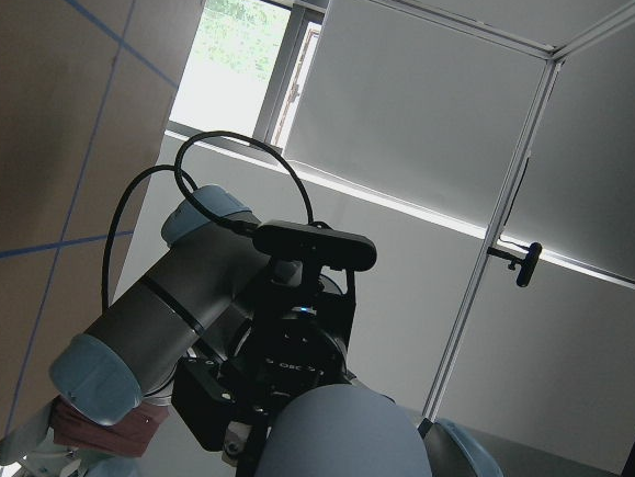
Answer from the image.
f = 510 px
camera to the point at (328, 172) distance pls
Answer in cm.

about 253 cm

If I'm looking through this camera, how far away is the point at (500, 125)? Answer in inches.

about 98 in

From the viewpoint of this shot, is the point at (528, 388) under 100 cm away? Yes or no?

no

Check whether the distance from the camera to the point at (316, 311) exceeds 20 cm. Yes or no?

yes

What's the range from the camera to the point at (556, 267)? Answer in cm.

about 249 cm

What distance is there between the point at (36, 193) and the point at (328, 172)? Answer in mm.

about 1800 mm

